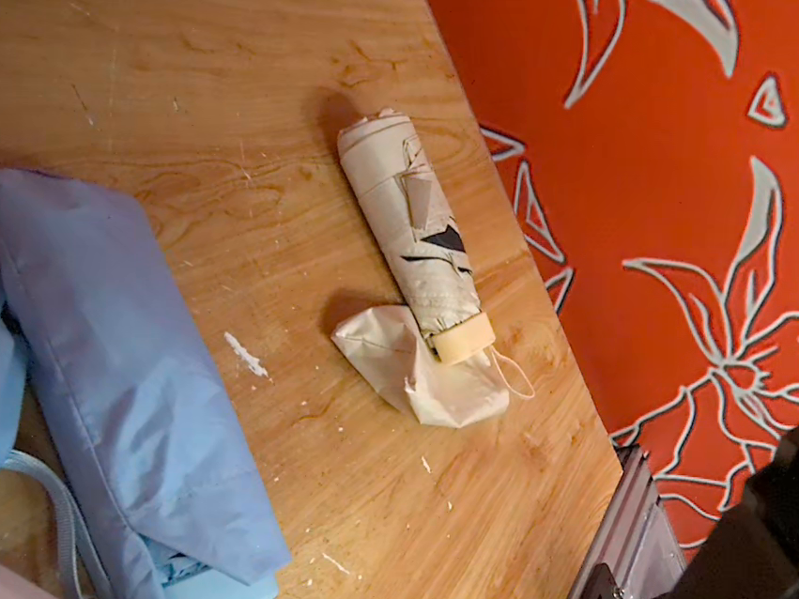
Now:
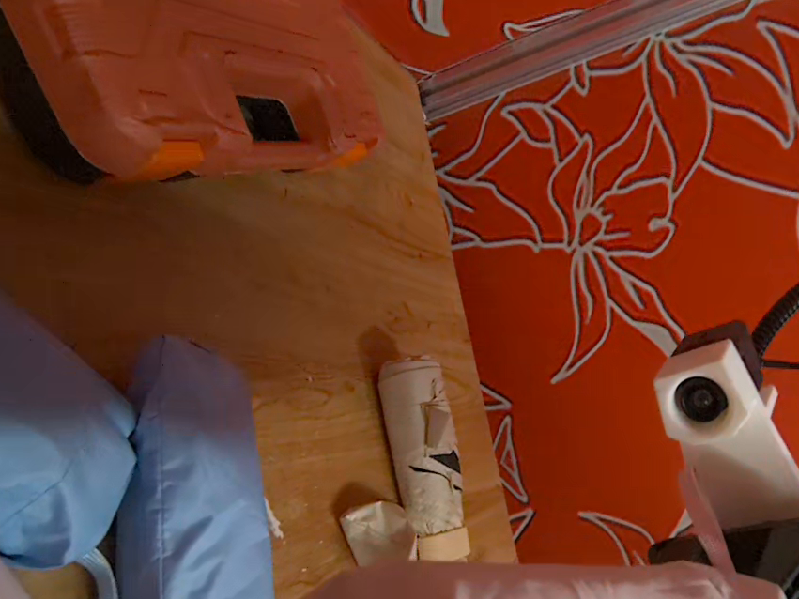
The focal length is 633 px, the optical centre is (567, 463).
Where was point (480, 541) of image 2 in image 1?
[510, 321]
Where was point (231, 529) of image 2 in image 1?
[166, 395]
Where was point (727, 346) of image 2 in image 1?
moved
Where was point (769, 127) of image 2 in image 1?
out of view
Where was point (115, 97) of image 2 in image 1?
out of view
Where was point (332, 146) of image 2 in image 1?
out of view
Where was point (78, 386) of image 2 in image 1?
out of view
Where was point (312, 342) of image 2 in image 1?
[238, 126]
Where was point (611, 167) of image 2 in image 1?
out of view
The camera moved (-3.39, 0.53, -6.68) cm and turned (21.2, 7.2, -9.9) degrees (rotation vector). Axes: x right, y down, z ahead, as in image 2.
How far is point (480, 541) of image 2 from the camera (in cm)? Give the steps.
In image 1: (510, 321)
Lens distortion: small, but non-square pixels can throw off triangulation
Depth by eye ≈ 67.3 cm
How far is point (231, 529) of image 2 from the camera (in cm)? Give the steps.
In image 1: (166, 395)
Lens distortion: small
Without the rotation = (166, 395) rotated by (-21.2, -7.2, 9.9) degrees = (39, 553)
Shift in x = 39 - 231 = -192 px
Pixels from centre = 39 - 567 = -528 px
Depth = (focal length × move right - pixels from centre × move ahead) / shift = (633 × (-3.39) - (-528) × (-6.68)) / (-192) = (-2145.87 - 3527.04) / (-192) = -5672.91 / (-192) = 29.5 cm
